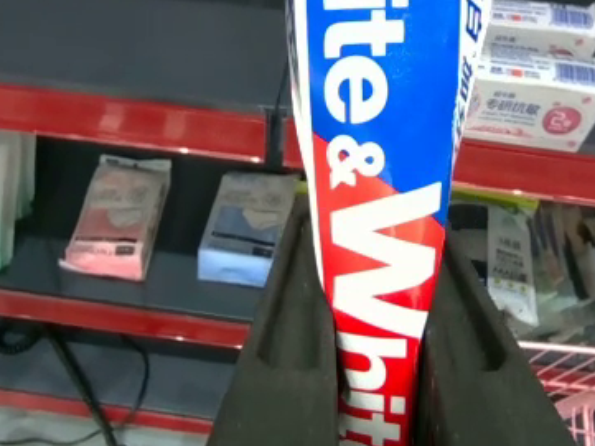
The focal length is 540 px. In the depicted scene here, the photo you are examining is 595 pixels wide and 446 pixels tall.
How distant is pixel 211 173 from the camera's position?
889 mm

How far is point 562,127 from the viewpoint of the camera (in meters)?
0.372

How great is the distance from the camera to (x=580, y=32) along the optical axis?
0.393 m

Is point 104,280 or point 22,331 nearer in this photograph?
point 104,280

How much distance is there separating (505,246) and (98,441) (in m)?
0.917

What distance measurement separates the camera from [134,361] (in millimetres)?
1102

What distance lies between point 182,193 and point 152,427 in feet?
1.666

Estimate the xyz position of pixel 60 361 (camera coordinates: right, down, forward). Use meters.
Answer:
(-0.479, 0.281, 1.103)

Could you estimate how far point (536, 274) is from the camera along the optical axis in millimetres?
719

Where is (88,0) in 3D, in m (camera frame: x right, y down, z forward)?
(-0.188, -0.201, 0.493)

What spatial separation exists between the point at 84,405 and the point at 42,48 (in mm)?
822

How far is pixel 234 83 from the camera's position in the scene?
430mm

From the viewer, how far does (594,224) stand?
0.793 metres

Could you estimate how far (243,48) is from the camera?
45.9 centimetres

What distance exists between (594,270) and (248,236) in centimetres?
49.0

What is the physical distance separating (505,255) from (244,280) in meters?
0.356

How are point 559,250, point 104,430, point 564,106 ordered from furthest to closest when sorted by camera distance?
1. point 104,430
2. point 559,250
3. point 564,106

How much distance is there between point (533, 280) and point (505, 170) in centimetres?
34.9

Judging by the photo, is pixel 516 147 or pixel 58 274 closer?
pixel 516 147

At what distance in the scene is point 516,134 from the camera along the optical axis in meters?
0.382

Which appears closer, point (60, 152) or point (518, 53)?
point (518, 53)

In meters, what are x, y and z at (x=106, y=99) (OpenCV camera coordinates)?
(-0.145, -0.094, 0.417)

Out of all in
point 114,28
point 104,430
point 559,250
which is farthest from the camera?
point 104,430
